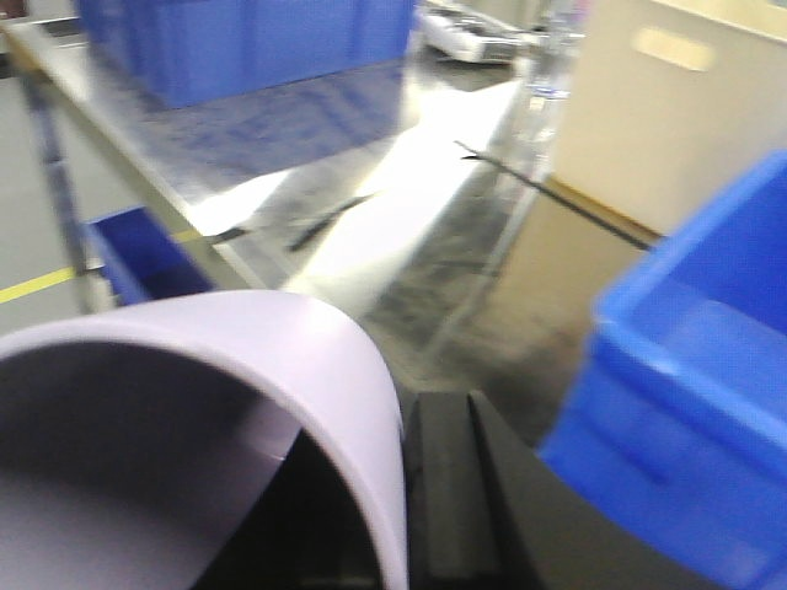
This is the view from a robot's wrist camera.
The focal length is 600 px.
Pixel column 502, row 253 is 0.0 centimetres above the table.
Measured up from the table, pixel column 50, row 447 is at 26.2 centimetres.
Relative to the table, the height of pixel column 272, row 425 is 23.8 centimetres.
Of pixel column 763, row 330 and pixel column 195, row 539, pixel column 195, row 539 is higher.
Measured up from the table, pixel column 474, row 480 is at 28.9 centimetres.
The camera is 36.8 centimetres above the table.
